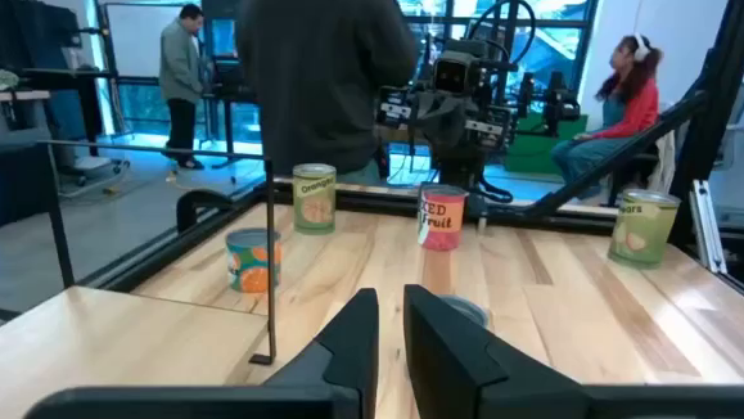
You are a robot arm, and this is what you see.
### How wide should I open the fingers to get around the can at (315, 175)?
2.5 inches

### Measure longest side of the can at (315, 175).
4.2 inches

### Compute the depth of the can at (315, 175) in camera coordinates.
24.8 inches

